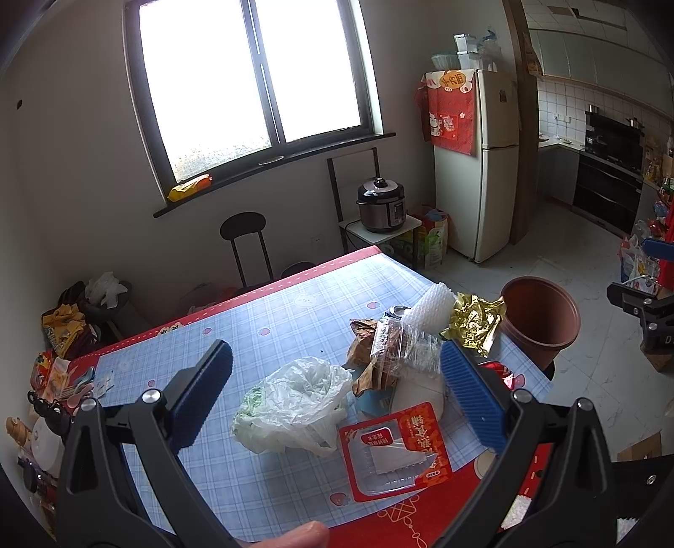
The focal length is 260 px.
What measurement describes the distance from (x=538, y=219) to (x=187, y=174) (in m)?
3.127

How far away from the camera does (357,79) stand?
1439 millimetres

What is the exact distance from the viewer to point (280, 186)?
1422 millimetres

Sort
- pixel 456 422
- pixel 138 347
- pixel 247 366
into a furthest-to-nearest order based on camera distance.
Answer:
pixel 138 347, pixel 247 366, pixel 456 422

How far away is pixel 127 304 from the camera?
43.50 inches

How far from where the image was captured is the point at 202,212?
49.13 inches

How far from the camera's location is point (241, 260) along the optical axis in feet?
4.906

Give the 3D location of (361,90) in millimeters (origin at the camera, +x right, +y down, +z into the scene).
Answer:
(169, -1251, 1495)

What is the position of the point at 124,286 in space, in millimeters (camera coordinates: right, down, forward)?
(-1110, 84, 1021)

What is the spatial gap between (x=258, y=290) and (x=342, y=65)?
1594mm

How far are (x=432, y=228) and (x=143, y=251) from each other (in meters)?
1.857

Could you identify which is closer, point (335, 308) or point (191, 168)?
point (335, 308)

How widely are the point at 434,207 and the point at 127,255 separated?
222.2 cm

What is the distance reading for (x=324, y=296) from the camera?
0.679 m

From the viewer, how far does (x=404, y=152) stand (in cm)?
171.5

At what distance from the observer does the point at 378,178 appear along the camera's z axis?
1.431 m

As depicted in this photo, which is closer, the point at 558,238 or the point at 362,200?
the point at 362,200

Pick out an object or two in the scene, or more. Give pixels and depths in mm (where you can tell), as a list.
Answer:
- crumpled white plastic bag [291,405]: 362 mm
- clear bread wrapper [400,346]
- checked tablecloth [261,321]: 644 mm
- bin [539,321]: 619 mm
- red-edged clear tray [394,451]
